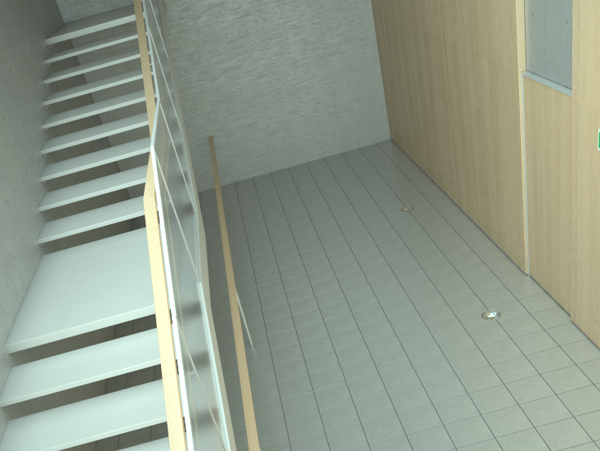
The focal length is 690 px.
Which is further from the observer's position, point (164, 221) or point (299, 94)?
point (299, 94)

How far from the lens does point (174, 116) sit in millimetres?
7469

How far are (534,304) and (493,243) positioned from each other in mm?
1541

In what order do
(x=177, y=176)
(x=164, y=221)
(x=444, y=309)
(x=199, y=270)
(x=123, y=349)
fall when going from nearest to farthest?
(x=164, y=221) < (x=123, y=349) < (x=199, y=270) < (x=177, y=176) < (x=444, y=309)

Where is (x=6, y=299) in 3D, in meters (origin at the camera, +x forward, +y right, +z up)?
(5.54, -2.32, -0.58)

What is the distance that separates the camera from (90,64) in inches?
373

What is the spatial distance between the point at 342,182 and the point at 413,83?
183 centimetres

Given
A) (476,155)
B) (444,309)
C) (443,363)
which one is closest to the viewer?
(443,363)

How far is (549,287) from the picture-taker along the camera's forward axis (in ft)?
23.1

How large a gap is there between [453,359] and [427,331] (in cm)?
60

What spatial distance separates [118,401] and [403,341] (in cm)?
321

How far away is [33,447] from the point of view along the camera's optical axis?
4366 mm

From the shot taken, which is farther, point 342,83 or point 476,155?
point 342,83

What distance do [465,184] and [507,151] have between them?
5.49 feet

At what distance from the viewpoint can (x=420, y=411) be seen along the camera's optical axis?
5.81 m

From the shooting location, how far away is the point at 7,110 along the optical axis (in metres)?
7.29

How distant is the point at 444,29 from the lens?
878 centimetres

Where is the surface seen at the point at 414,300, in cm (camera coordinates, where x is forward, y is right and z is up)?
(761, 125, -81)

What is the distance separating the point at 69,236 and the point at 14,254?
1.91m

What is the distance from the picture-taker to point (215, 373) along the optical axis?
4536 mm

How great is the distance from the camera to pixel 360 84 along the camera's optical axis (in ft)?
41.6

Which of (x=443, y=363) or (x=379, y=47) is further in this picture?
(x=379, y=47)

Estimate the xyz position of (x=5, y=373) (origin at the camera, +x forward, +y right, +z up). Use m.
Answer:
(4.99, -2.17, -1.06)
